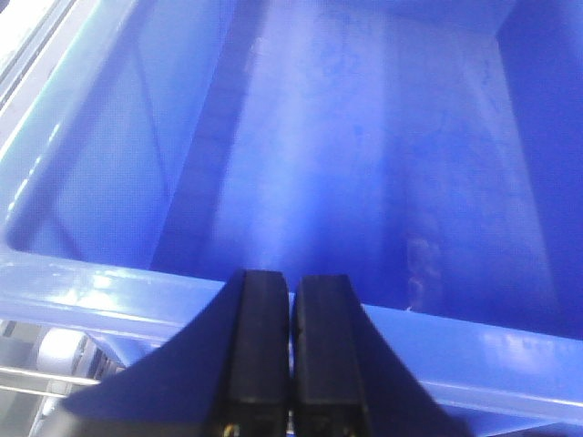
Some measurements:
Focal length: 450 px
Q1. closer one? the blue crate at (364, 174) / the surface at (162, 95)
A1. the surface at (162, 95)

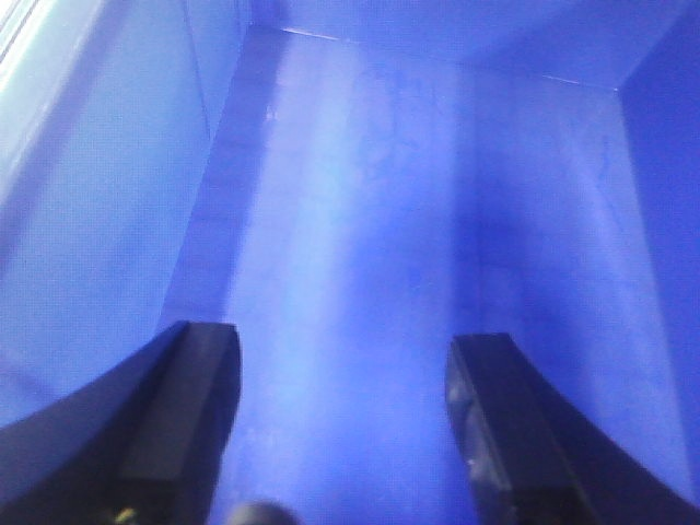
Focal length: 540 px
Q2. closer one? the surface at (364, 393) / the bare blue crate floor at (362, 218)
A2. the surface at (364, 393)

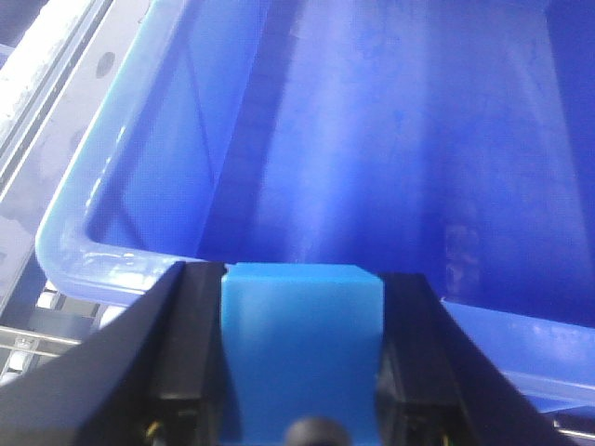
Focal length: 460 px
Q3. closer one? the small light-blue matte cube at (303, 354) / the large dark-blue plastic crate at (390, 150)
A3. the small light-blue matte cube

